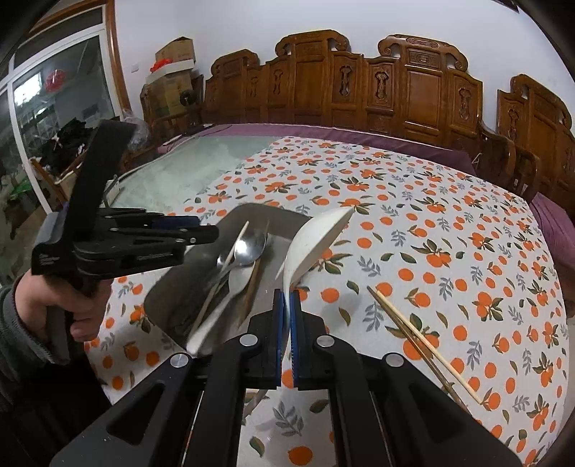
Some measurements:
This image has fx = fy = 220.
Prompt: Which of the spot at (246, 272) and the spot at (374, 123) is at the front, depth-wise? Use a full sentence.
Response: From the camera's viewpoint, the closer of the spot at (246, 272) and the spot at (374, 123) is the spot at (246, 272).

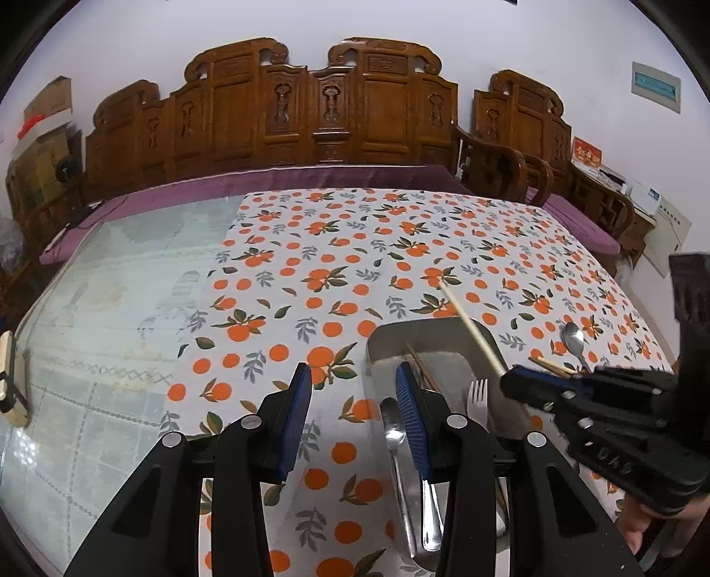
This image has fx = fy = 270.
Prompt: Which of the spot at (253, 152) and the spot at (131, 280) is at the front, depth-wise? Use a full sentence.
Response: From the camera's viewpoint, the closer of the spot at (253, 152) and the spot at (131, 280) is the spot at (131, 280).

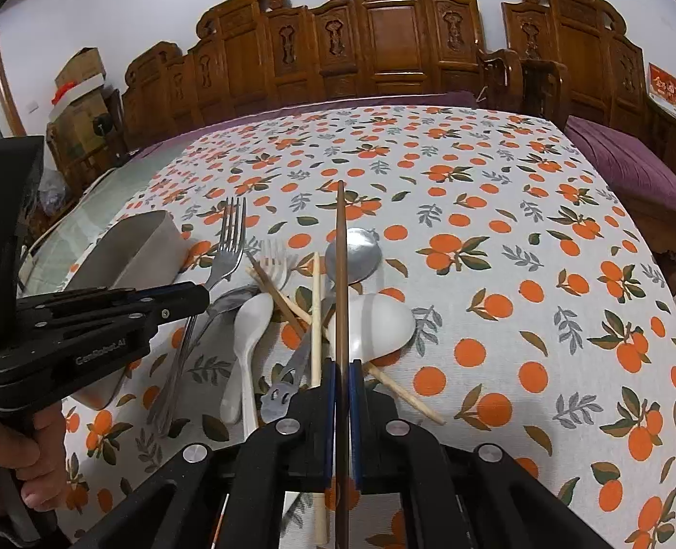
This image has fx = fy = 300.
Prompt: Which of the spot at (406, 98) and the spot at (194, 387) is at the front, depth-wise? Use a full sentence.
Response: From the camera's viewpoint, the closer of the spot at (406, 98) and the spot at (194, 387) is the spot at (194, 387).

